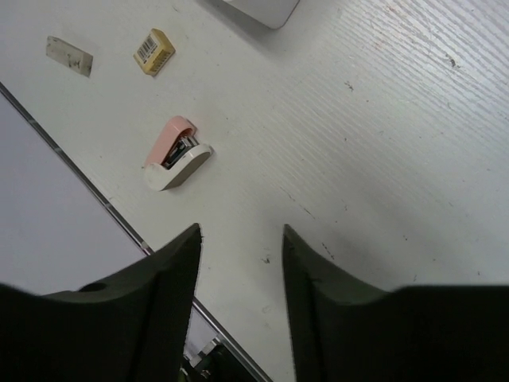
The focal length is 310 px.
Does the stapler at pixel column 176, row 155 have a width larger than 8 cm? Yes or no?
no

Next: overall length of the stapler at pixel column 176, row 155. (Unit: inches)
2.5

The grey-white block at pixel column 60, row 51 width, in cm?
2.2

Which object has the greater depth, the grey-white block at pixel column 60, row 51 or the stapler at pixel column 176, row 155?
grey-white block

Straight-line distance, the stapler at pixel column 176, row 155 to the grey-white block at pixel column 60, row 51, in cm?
17.7

